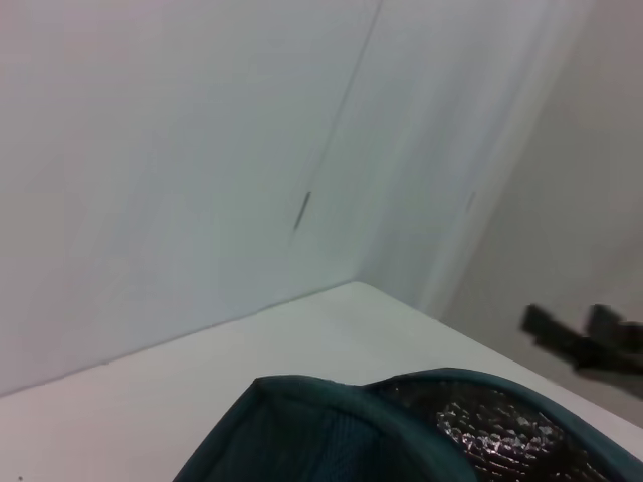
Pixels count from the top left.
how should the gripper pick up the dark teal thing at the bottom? Pinch its raised rim gently
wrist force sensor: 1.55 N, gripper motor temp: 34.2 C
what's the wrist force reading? The wrist force sensor reads 1.55 N.
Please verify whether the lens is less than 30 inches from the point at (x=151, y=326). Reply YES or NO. YES
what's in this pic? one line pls A dark teal, open-topped item with a black speckled part, on a white surface in front of pale walls.
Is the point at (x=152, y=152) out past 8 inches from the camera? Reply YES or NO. YES
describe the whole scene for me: A white surface sits against pale, plain walls or panels that meet at a corner. In the foreground there's a dark teal item, open at the top, with black speckled material showing on its right side. A blurry dark shape pokes in from the right edge.
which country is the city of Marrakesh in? Morocco
